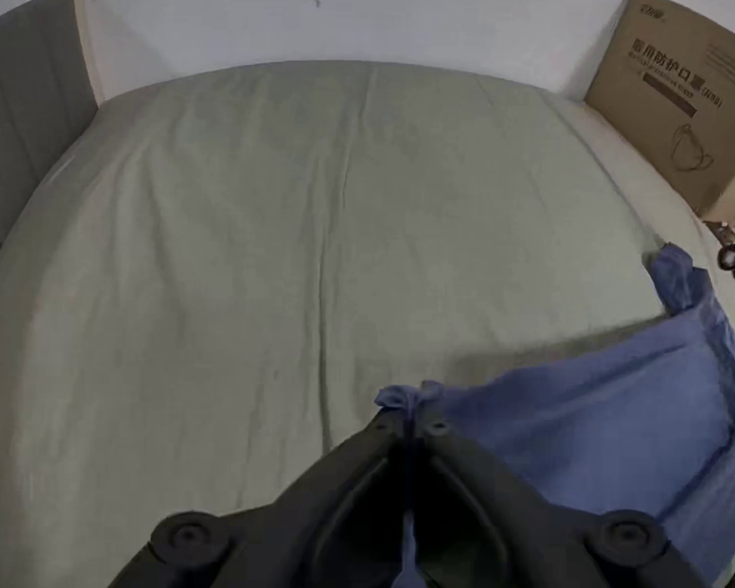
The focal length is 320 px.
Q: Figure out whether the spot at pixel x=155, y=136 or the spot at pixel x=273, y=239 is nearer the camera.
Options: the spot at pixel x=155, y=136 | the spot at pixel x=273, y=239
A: the spot at pixel x=273, y=239
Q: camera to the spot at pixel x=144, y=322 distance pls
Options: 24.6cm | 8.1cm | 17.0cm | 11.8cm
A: 24.6cm
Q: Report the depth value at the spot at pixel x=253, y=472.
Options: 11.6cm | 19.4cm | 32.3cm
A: 19.4cm
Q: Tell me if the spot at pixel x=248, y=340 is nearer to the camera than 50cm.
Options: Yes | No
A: Yes
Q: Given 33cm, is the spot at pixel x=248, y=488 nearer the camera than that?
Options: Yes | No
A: Yes
